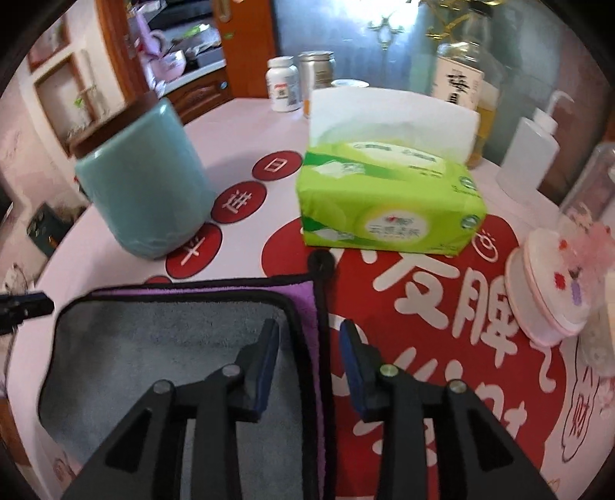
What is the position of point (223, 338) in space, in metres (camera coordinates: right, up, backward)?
(-0.057, -0.049, -0.143)

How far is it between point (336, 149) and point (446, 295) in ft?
0.447

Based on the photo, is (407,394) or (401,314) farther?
(401,314)

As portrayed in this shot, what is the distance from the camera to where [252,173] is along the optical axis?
252mm

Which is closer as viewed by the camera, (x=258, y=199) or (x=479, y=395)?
(x=479, y=395)

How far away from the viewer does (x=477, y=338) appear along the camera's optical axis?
0.139m

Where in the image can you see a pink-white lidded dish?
(549, 289)

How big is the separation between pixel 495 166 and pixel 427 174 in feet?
0.815

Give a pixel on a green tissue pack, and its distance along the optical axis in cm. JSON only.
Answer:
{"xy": [388, 192], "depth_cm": 13.3}

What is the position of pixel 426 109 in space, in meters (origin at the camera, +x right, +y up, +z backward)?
(0.080, 0.105, -0.120)

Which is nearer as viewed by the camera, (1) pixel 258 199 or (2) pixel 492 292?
(2) pixel 492 292

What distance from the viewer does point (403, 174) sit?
5.30 inches

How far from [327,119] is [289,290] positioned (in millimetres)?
123

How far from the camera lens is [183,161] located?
157mm

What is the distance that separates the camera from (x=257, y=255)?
19.1 cm

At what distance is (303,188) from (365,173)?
0.040 m

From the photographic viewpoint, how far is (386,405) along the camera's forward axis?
60 millimetres

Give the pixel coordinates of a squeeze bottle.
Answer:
(527,157)

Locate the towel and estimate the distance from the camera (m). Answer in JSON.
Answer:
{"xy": [161, 346], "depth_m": 0.143}

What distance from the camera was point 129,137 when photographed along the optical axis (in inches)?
4.20

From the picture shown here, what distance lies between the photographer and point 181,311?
0.157 meters
